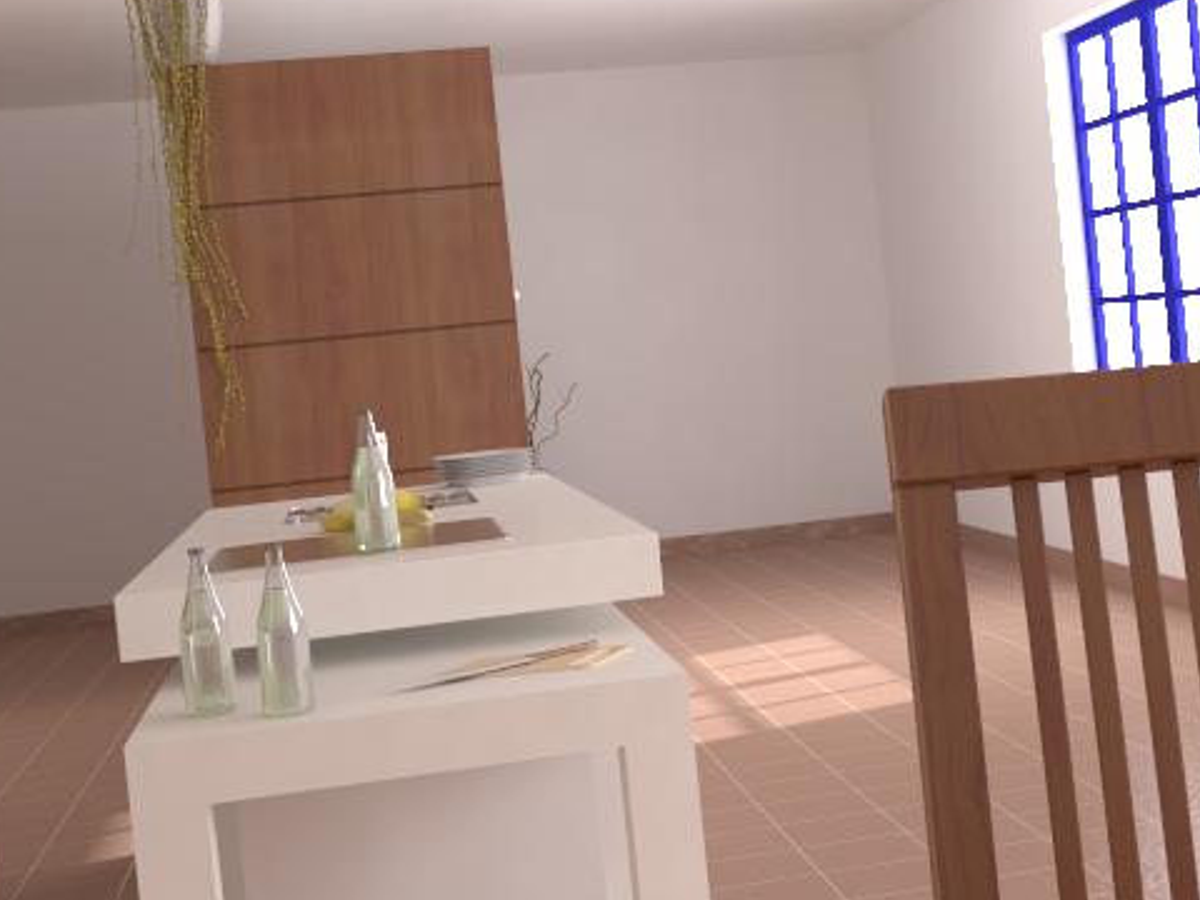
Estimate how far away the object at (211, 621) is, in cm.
308.5
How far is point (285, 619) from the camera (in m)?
2.98
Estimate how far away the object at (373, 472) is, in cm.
363.6
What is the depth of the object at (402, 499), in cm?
422.9
